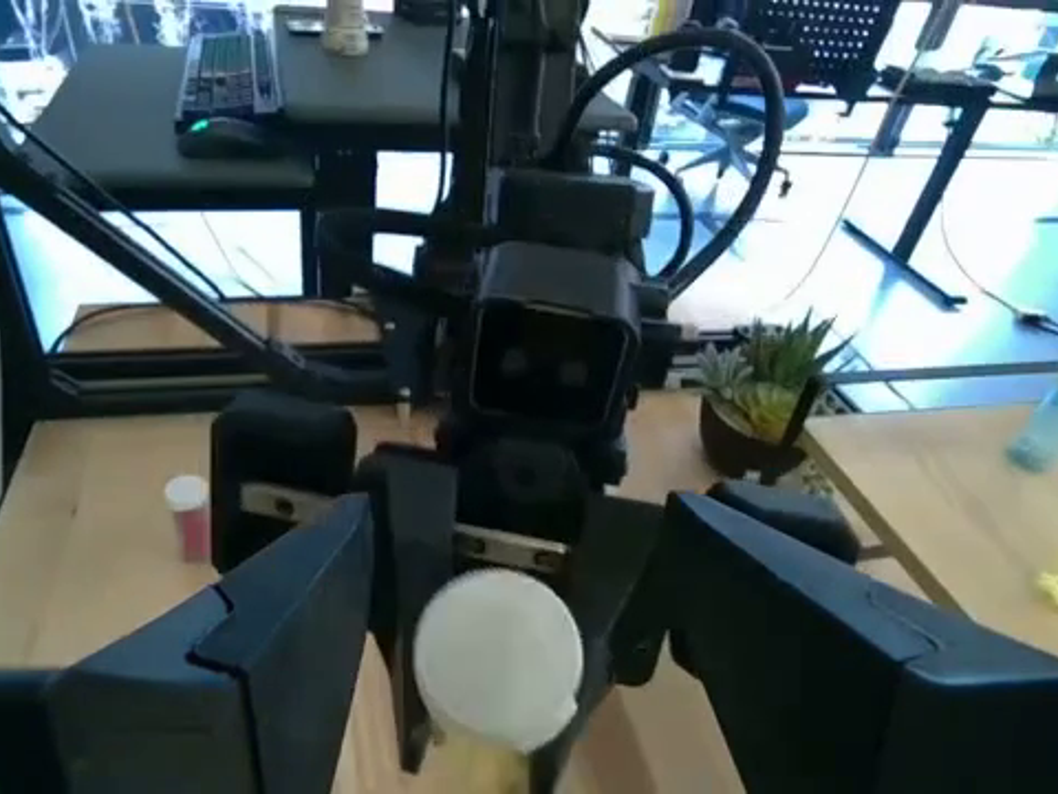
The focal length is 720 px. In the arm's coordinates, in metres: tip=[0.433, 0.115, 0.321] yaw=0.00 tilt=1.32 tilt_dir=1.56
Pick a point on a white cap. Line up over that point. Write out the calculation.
White cap: pixel (499, 651)
Where the gripper would land: (522, 567)
Error right in the picture ~ -0.004 m
Error up in the picture ~ -0.013 m
Picture right, in the arm's axes = (cos(yaw), sin(yaw)) = (cos(0.00), sin(0.00)) = (1.000, 0.000)
Picture up, in the arm's axes = (-sin(yaw), cos(yaw)) = (0.000, 1.000)
Move = error right * picture right + error up * picture up = -0.004 * (1.000, 0.000) + (-0.013) * (0.000, 1.000) = (-0.004, -0.013) m
Goal = tip + move = (0.433, 0.115) + (-0.004, -0.013) = (0.429, 0.102) m
Distance to move = sqrt((-0.004)**2 + (-0.013)**2) = 0.014 m
Lined up to begin with (within 0.02 m)? 0.014 < 0.02, so yes
